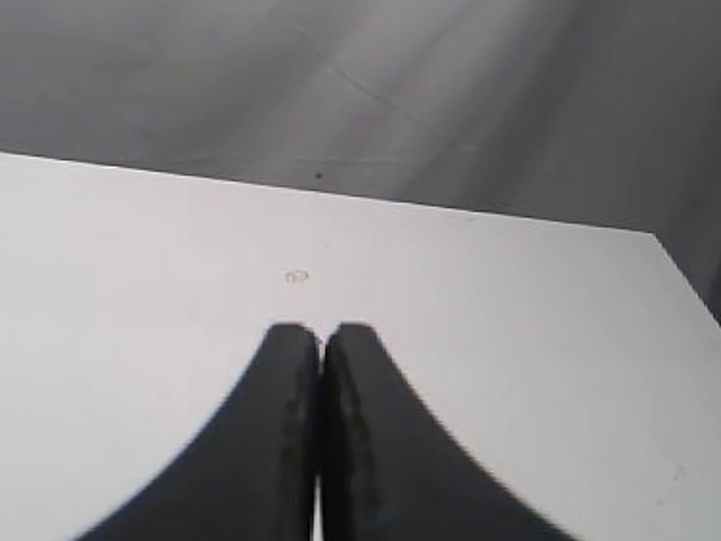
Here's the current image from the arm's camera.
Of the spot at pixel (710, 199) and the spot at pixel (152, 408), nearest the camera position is the spot at pixel (152, 408).
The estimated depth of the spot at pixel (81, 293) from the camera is twenty-one inches.
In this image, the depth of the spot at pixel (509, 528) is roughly three inches.
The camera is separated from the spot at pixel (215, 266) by twenty-three inches.
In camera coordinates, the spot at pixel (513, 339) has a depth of twenty-three inches.
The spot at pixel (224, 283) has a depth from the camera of twenty-three inches.
